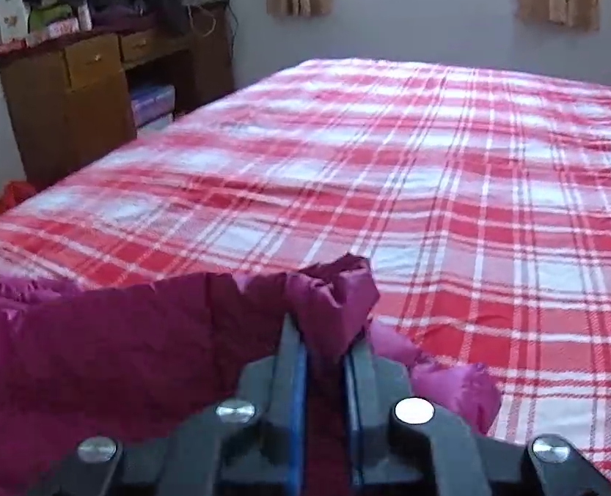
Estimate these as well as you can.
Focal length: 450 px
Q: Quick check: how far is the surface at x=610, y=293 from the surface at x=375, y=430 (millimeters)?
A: 377 millimeters
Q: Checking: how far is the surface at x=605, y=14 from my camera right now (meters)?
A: 1.437 meters
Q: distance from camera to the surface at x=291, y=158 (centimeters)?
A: 64.7 centimeters
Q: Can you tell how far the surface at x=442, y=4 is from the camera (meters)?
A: 1.789 meters
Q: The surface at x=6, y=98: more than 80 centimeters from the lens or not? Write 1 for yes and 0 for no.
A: 1
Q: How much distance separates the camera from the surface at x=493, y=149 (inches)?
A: 25.0 inches
